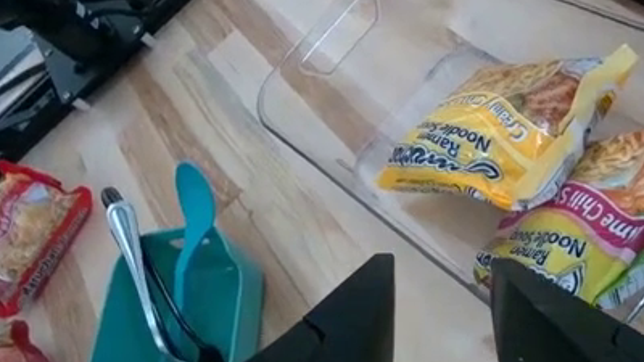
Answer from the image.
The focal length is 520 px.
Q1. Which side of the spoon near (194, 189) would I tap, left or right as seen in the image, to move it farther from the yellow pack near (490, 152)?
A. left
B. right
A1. B. right

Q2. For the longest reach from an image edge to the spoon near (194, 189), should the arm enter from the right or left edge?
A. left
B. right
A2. B. right

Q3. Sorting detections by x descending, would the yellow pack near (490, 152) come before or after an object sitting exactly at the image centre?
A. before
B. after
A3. A. before

